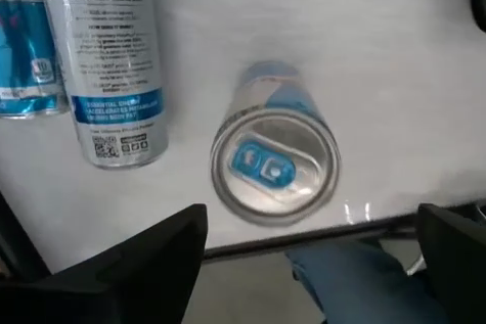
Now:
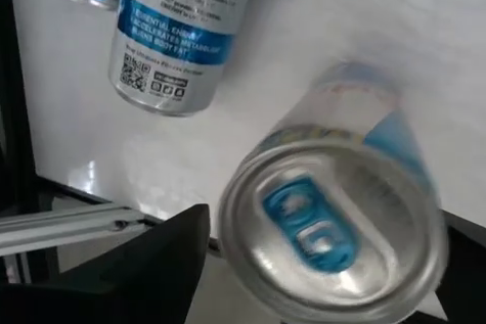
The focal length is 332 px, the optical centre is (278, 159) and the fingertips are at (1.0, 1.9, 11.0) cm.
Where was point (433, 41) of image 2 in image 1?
[301, 23]
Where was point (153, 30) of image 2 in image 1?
[106, 110]
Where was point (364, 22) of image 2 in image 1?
[251, 33]
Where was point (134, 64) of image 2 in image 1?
[103, 141]
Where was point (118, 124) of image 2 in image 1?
[104, 193]
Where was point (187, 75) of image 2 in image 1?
[143, 129]
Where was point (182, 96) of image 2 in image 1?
[147, 146]
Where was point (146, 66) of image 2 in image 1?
[112, 138]
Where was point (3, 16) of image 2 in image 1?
out of view
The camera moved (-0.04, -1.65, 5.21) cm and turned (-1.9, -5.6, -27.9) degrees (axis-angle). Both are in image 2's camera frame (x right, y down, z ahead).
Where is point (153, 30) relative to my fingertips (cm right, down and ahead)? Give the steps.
Match in image 1: (106, 110)
Lens distortion: small
Corrected for the turn = (106, 110) rotated by (1.9, 5.6, 27.9) degrees = (186, 36)
Parallax in x = 186 - 153 = 33 px
Pixels from centre = 186 - 278 = -92 px
Depth = (focal length × move right - pixels from centre × move ahead) / parallax = (332 × (-0.04) - (-92) × 5.21) / 33 = (-13.28 - (-479.32)) / 33 = 466.04 / 33 = 14.1 cm
Right of the camera = (x - centre x) × depth / focal length = (153 - 278) × 14.1 / 332 = -5.3 cm
Down from the camera = (y - centre y) × depth / focal length = (30 - 159) × 14.1 / 332 = -5.5 cm
Offset = (right, down, depth) - fingertips = (-5.3, -5.5, 14.1) - (1.0, 1.9, 11.0) = (-6.3, -7.4, 3.1) cm
Would closing now pinch that exact spot? no
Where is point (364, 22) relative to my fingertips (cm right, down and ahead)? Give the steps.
Match in image 1: (251, 33)
Lens distortion: small, but the point shifts too little to triangulate reliably
Estimated depth ≈ 17.6 cm
Right of the camera = (x - centre x) × depth / focal length = (364 - 278) × 17.6 / 332 = 4.6 cm
Down from the camera = (y - centre y) × depth / focal length = (22 - 159) × 17.6 / 332 = -7.3 cm
Offset = (right, down, depth) - fingertips = (4.6, -7.3, 17.6) - (1.0, 1.9, 11.0) = (3.6, -9.2, 6.6) cm
Would closing now pinch that exact spot? no
